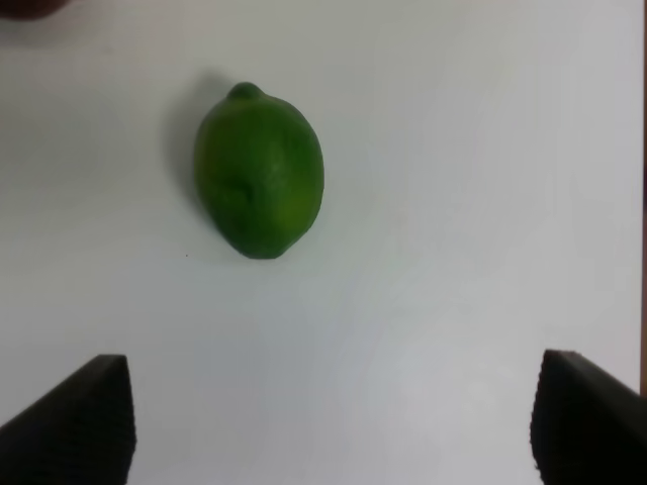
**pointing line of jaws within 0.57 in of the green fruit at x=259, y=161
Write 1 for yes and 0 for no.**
0

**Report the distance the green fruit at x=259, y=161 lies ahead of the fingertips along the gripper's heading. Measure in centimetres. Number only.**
18.1

